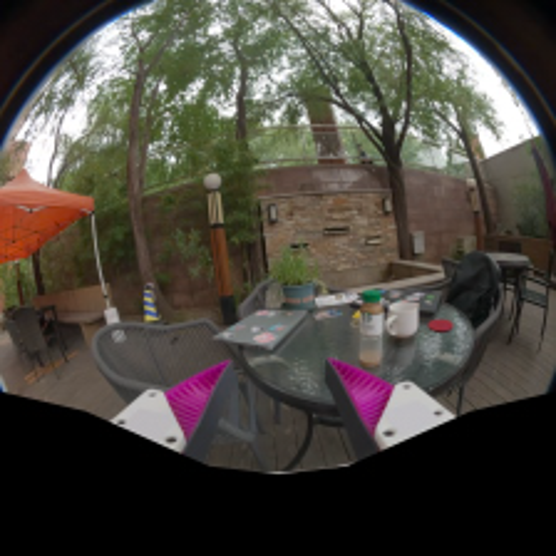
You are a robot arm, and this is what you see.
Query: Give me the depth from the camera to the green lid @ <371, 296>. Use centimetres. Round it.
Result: 40 cm
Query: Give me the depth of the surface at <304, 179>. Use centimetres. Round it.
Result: 371 cm
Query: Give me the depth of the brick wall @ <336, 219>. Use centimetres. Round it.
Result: 383 cm
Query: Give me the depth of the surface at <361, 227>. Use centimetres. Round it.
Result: 388 cm
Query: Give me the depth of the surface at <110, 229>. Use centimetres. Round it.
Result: 261 cm
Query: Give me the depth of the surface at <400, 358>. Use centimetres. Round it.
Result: 41 cm
